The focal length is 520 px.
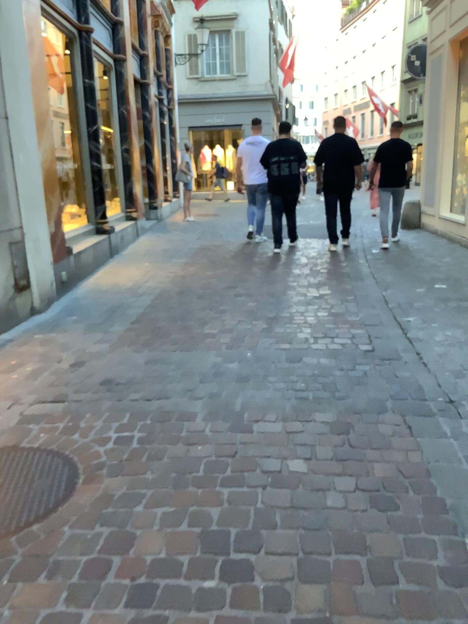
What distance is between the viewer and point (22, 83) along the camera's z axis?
168 inches

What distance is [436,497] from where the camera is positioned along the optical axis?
76.8 inches

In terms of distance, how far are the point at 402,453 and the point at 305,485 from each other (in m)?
0.50

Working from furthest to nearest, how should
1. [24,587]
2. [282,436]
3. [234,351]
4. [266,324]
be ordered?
[266,324] > [234,351] > [282,436] > [24,587]

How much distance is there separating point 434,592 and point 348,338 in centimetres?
227

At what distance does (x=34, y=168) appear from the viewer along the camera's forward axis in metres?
4.44

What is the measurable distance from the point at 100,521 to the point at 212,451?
590 mm

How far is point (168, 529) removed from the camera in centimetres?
181

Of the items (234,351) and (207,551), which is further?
(234,351)

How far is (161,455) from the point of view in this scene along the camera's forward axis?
2.30 m

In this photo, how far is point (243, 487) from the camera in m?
2.03

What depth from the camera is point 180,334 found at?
3.96m

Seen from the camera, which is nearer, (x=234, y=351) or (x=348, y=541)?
(x=348, y=541)

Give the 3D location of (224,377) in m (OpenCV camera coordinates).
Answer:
(-0.05, 0.43, 3.12)

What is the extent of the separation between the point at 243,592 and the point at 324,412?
1.23 m

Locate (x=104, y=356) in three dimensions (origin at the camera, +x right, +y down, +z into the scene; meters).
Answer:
(-0.88, 0.35, 3.59)

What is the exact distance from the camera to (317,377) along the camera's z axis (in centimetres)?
307

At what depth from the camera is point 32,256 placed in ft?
14.8

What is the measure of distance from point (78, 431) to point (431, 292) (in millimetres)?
3439

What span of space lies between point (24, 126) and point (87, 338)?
1.87 meters

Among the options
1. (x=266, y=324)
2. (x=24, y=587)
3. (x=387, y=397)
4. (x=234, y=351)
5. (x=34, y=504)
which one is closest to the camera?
(x=24, y=587)

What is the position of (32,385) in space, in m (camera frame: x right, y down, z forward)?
(-1.22, 0.49, 3.18)

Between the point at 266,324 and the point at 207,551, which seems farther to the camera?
the point at 266,324
